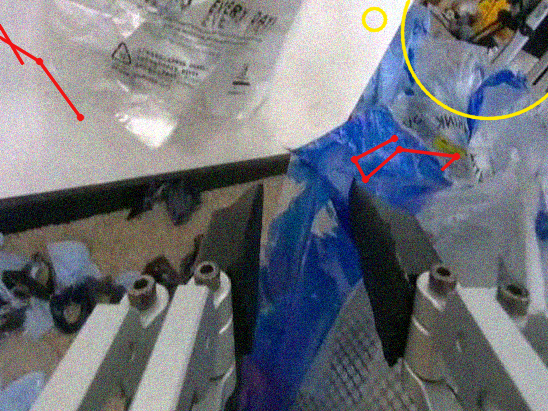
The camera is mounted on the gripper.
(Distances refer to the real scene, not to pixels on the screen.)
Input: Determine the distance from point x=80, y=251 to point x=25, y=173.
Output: Looks like 0.103 m.
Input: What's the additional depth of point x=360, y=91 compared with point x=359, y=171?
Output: 0.657 m farther.
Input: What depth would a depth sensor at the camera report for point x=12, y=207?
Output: Roughly 0.425 m from the viewpoint.
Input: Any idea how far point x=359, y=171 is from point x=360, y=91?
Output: Around 0.712 m, point to point.
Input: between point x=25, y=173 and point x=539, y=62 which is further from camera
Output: Point x=539, y=62.
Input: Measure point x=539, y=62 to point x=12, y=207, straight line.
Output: It comes to 2.892 m.
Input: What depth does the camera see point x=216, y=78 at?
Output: It's about 0.409 m away.
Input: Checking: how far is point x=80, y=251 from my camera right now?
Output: Looks like 0.464 m.
